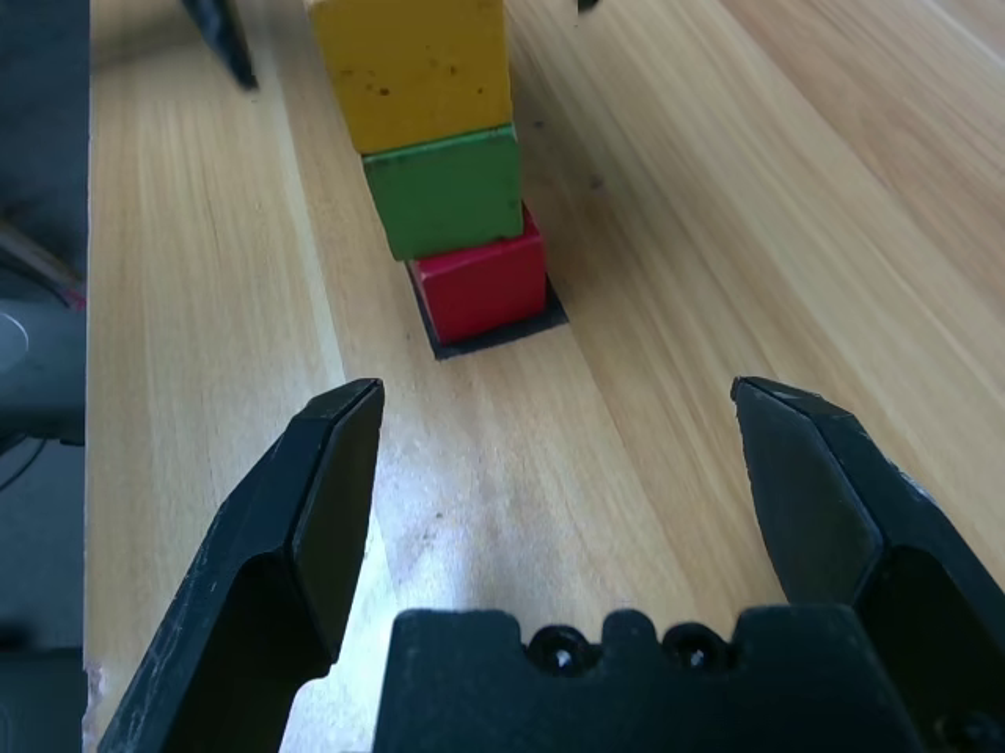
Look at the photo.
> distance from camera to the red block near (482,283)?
19.2 cm.
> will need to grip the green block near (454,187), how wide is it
4.0 cm.
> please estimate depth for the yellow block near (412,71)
13.6 cm.
